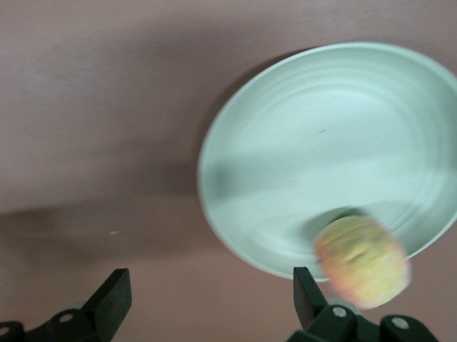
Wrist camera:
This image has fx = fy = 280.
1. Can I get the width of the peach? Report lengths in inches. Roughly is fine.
Around 3 inches
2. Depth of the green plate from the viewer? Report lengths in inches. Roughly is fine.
Around 10 inches
